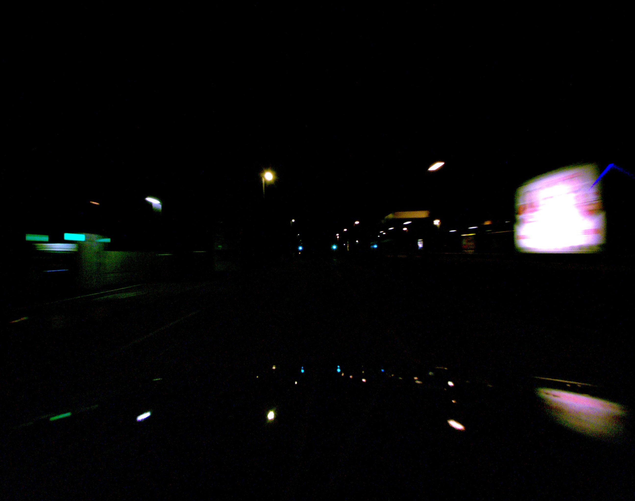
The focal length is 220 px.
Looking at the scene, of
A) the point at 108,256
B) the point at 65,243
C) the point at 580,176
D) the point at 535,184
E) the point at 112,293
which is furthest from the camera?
the point at 108,256

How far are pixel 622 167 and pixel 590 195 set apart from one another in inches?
1604

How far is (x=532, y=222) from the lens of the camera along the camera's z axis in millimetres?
4939

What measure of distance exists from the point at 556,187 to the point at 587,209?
729 mm

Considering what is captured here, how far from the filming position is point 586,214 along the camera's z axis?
3935mm

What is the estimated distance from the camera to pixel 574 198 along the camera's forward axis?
4.12 m

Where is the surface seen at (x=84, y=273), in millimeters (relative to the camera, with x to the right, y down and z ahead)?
(-8761, 766, 8352)

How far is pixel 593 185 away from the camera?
3.87 metres

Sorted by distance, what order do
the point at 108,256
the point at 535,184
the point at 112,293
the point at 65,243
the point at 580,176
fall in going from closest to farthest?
the point at 580,176, the point at 535,184, the point at 65,243, the point at 112,293, the point at 108,256

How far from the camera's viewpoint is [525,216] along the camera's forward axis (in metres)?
5.04

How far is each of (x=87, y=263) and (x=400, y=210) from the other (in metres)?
15.2

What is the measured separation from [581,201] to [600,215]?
405mm

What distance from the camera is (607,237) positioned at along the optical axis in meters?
3.78

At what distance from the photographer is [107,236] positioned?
22600 millimetres

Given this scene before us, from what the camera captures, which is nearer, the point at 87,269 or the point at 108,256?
the point at 87,269

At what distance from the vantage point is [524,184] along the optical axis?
5020mm

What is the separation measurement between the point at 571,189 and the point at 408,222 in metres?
11.2

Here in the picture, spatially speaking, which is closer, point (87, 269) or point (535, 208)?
point (535, 208)

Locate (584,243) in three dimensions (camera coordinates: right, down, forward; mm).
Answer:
(4771, -173, 4009)

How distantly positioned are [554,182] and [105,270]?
15939 mm

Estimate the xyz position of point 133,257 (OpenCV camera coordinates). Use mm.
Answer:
(-9420, 252, 11335)

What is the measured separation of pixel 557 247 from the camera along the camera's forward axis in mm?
4459

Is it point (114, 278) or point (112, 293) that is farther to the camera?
point (114, 278)
